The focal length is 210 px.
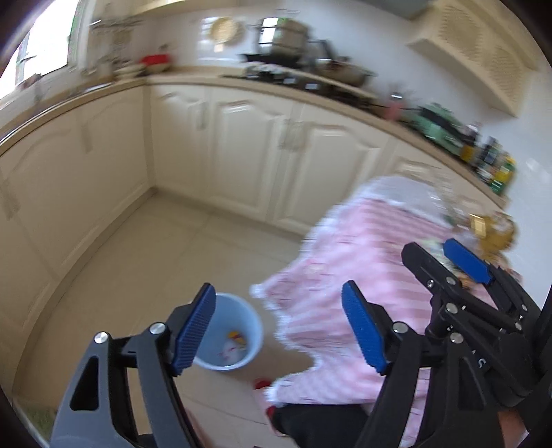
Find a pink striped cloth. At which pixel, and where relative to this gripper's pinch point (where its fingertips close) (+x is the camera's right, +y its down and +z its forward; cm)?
(362, 262), offset (10.5, 0.5, 11.8)

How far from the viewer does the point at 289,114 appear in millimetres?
749

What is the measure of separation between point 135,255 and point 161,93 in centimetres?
82.9

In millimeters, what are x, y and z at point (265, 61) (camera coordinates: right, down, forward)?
(-58, -791, 763)

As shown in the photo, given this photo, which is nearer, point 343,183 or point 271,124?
point 271,124

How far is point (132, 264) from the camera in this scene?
85.6cm

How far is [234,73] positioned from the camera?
0.97 m

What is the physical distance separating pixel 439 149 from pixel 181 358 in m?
1.08

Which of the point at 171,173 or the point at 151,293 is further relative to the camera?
the point at 171,173

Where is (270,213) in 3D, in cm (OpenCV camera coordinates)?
(-4.1, -8.9, 109.7)

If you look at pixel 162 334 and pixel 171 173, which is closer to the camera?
pixel 162 334

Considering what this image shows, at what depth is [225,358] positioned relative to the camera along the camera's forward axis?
26.04 inches

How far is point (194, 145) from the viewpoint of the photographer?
37.11 inches

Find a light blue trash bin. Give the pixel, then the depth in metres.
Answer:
(232, 333), 0.735 metres

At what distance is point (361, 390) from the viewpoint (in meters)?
0.20

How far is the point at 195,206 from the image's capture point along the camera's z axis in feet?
4.06

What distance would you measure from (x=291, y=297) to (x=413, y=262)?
0.29 meters

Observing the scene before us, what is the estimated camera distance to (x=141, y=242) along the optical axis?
964 mm

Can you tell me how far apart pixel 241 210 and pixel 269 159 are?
1.134ft
